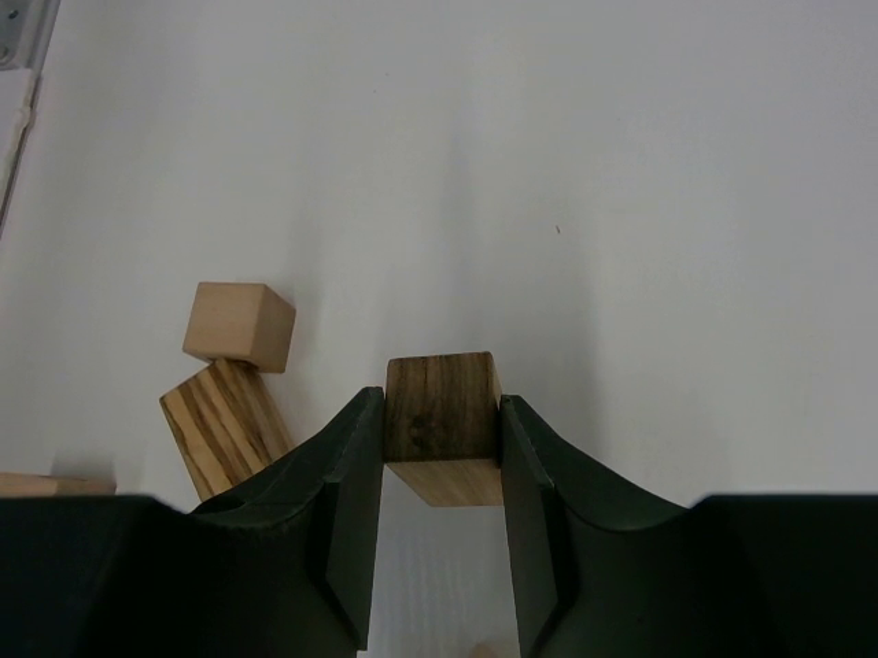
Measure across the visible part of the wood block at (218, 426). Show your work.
Physical span ≈ 3.8 cm
Edge pixels: (179, 447), (272, 400)
Span in the image = √((272 - 179)² + (447 - 400)²) = 104 px
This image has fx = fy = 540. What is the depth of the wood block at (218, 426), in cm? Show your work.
Depth = focal length × physical span / span in the image = 540 × 3.8 / 104 = 19.7 cm
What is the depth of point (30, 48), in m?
0.314
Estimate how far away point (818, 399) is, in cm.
19.2
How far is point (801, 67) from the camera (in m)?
0.235
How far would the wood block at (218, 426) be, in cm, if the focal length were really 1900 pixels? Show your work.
Depth = focal length × physical span / span in the image = 1900 × 3.8 / 104 = 69.4 cm
